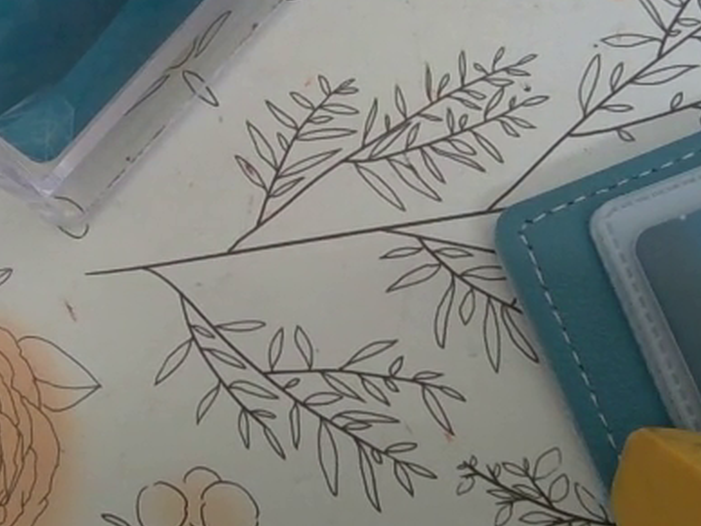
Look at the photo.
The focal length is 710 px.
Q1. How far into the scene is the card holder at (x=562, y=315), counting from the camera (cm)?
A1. 10.5 cm

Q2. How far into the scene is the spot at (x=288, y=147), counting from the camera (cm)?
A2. 11.3 cm

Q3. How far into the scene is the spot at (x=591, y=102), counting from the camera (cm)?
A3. 11.1 cm

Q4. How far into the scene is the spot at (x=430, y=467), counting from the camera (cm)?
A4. 10.8 cm

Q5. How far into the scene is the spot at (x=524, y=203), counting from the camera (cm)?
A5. 10.8 cm

